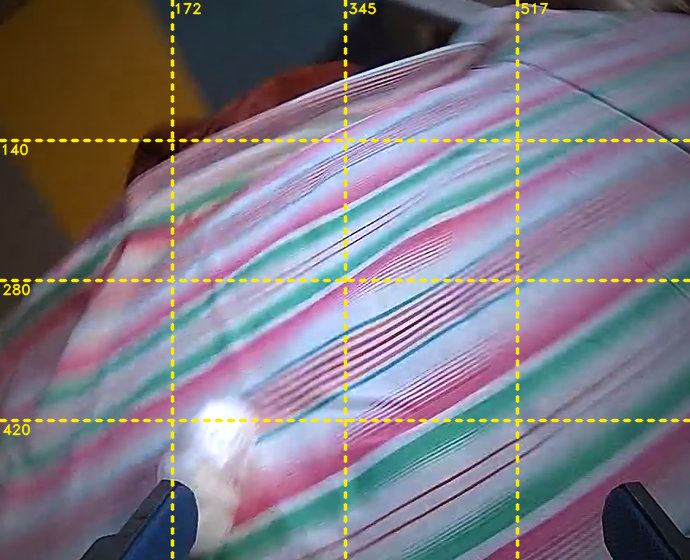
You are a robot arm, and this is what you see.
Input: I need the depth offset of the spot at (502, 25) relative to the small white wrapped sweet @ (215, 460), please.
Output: About 29.9cm.
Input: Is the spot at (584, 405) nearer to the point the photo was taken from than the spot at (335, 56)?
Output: Yes.
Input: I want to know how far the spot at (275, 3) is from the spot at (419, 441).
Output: About 82.7cm.
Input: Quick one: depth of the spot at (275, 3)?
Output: About 77.8cm.
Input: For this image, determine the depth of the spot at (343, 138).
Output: About 40.8cm.
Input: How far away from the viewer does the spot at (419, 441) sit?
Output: About 20.5cm.
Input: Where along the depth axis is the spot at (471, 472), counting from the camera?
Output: About 18.5cm.
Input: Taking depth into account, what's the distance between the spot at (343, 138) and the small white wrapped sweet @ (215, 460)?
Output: About 29.4cm.
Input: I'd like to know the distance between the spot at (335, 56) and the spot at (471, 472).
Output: About 82.8cm.
